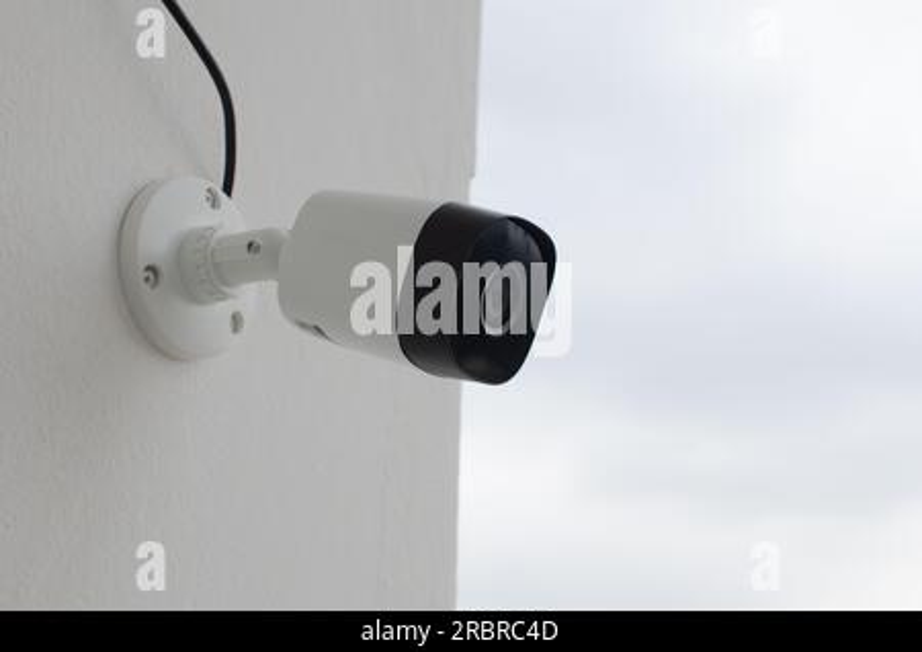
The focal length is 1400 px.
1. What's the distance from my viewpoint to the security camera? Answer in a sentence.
The depth is 0.488 m.
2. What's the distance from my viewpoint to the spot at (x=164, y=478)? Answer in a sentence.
The depth is 0.559 m.
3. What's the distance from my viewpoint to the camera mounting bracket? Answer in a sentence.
The depth is 0.552 m.
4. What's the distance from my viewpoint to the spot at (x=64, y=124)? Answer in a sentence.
The depth is 0.522 m.
